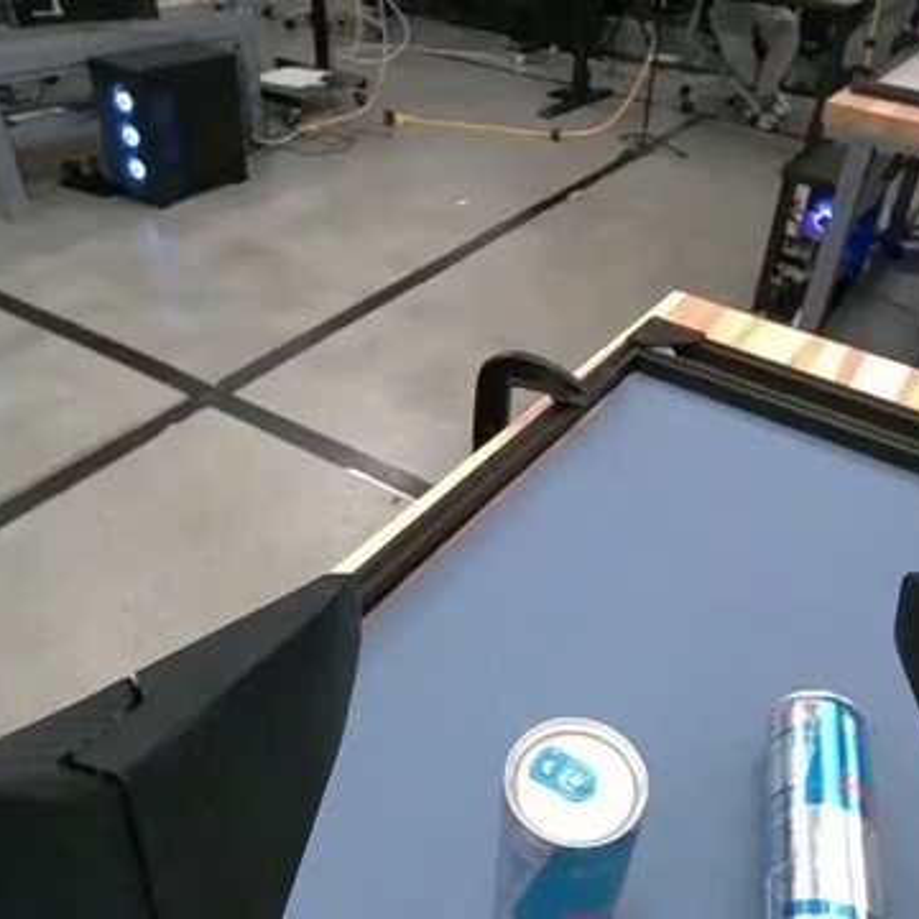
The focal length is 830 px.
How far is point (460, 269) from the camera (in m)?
2.864
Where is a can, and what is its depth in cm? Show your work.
Position in the image: (578, 777)
Endpoints: (503, 815), (638, 825)
Apparent span = sqrt((638 - 503)**2 + (825 - 815)**2) = 135 px
Actual span ~ 4.7 cm
Distance = focal length * actual span / apparent span = 830 * 4.7 / 135 = 28.9 cm
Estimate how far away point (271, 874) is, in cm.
8.1
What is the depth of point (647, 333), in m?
0.845
